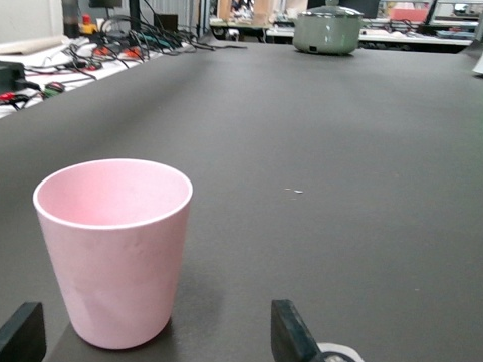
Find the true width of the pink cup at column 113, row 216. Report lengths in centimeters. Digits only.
6.5
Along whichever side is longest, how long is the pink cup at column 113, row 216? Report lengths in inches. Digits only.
4.0
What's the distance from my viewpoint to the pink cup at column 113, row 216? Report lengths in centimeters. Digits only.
23.5
